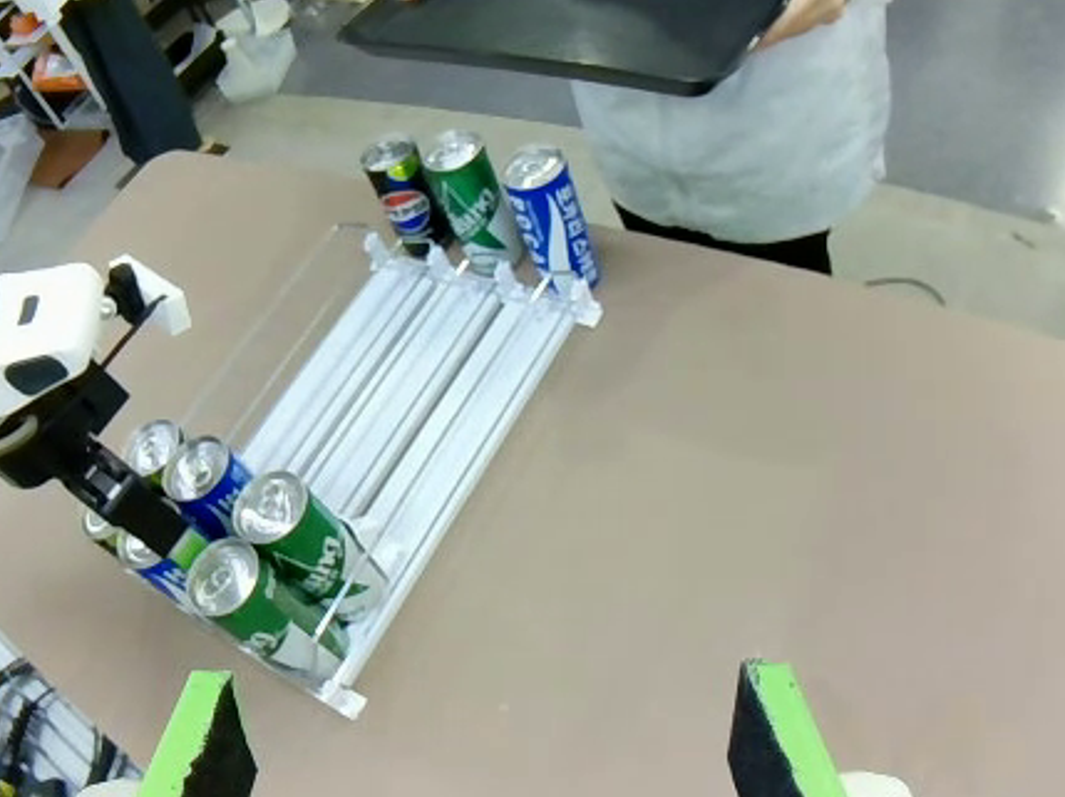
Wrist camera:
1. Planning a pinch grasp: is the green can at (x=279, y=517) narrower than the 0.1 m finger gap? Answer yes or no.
Yes
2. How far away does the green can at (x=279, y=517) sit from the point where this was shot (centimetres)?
53.5 cm
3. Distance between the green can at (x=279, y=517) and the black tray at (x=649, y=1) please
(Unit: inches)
17.4 in
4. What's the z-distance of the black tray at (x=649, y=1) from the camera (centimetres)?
61.1 cm
